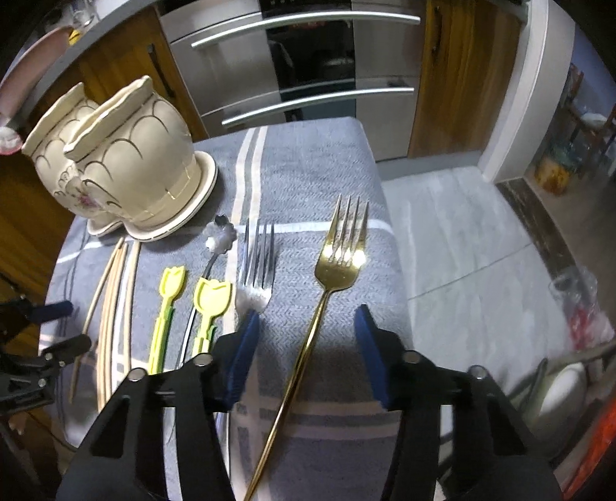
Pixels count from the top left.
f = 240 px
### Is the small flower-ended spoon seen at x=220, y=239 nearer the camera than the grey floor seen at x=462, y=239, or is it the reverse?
the small flower-ended spoon

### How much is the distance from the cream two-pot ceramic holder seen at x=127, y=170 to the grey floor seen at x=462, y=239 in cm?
about 85.8 centimetres

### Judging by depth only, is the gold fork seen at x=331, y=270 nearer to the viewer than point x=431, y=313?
yes

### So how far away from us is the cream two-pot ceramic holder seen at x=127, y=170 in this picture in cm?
about 10.6 centimetres

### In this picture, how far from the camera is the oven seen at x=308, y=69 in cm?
about 42.4 centimetres

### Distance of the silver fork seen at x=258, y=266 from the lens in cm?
about 15.4 centimetres

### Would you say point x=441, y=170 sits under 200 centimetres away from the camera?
yes

